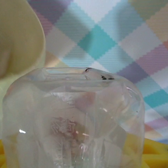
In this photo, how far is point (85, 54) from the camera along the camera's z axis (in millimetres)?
456

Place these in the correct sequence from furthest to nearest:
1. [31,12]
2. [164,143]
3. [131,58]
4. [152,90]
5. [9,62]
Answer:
[164,143]
[152,90]
[131,58]
[9,62]
[31,12]

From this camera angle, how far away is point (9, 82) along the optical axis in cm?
16.4

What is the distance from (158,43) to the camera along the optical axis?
41.3cm

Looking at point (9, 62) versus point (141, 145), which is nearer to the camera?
point (141, 145)

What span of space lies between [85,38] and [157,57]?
231 millimetres

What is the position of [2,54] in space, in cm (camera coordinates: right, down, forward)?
(-19.4, -7.0, 31.1)

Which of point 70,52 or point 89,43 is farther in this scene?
point 70,52

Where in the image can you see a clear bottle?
(74, 122)

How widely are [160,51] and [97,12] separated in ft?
0.725

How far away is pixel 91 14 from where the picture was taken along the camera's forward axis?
1.208 feet

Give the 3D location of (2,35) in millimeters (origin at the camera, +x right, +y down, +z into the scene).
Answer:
(-192, -114, 307)

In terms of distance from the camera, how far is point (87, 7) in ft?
1.171

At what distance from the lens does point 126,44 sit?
42.1 centimetres

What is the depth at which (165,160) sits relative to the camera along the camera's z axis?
59 millimetres

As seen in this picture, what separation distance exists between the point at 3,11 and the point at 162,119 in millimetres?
742

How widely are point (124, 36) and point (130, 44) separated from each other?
0.033 metres

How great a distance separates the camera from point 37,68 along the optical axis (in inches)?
8.17
